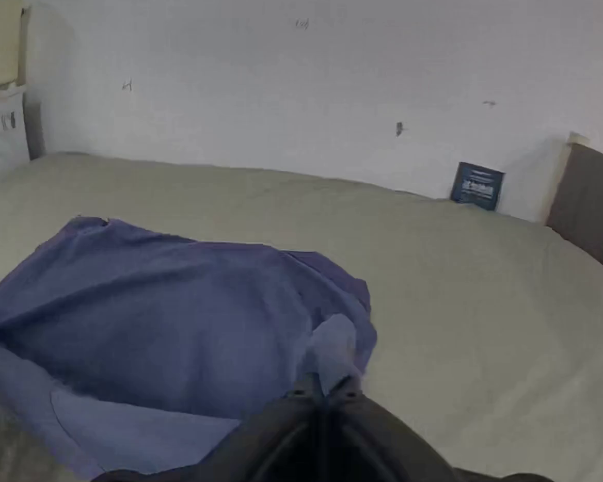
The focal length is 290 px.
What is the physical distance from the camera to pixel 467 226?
662mm

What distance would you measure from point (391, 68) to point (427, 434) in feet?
2.872

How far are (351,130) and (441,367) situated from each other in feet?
2.422

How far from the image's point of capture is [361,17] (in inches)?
26.68

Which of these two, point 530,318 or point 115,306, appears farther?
point 530,318

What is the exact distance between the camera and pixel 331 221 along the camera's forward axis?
604 millimetres

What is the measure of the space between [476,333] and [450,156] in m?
0.674

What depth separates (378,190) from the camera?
833 millimetres

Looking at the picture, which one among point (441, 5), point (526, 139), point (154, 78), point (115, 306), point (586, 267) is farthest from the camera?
point (154, 78)

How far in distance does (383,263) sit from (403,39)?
2.220 ft

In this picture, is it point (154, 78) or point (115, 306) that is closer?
point (115, 306)

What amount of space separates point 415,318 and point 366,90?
693 mm

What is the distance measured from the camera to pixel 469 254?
53.2cm

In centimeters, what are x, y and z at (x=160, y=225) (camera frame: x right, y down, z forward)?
(-27.1, -3.0, 52.6)

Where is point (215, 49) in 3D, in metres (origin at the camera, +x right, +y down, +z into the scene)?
(-0.282, -0.600, 0.780)

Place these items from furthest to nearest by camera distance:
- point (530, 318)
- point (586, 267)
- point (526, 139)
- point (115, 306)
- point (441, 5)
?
point (526, 139) > point (441, 5) > point (586, 267) > point (530, 318) > point (115, 306)

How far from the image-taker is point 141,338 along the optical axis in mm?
294

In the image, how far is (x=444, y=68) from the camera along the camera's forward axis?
70.5 cm

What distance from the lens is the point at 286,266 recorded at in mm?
365

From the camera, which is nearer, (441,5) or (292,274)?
(292,274)

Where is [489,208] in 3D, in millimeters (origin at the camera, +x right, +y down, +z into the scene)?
(643, -117, 869)

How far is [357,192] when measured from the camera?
79.3 centimetres

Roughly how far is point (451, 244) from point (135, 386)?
599 millimetres
